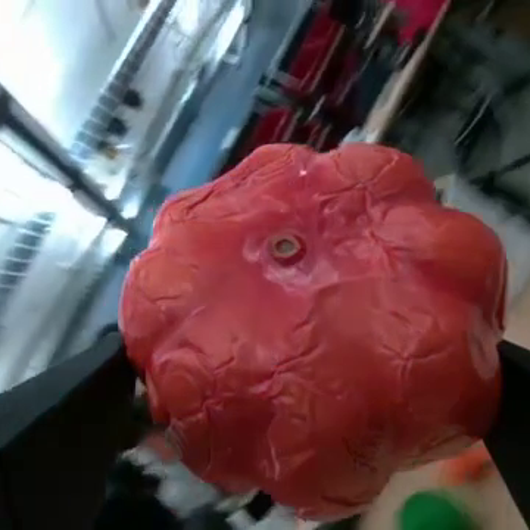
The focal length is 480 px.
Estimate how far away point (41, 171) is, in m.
2.688
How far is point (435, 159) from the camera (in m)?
3.496
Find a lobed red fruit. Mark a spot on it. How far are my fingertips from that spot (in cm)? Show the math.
Where the fingertips would meet: pixel (295, 349), depth ≈ 10.9 cm
Lobed red fruit: pixel (314, 324), depth ≈ 8.0 cm
Ahead = object depth - fingertip depth = 8.0 - 10.9 = -2.9 cm
Right of the fingertips ≈ 0.0 cm
Down from the fingertips ≈ -0.9 cm
Total distance = √(ahead² + right² + down²) = √((-2.9)² + 0.0² + (-0.9)²) = 3.0 cm
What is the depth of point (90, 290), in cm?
504.8
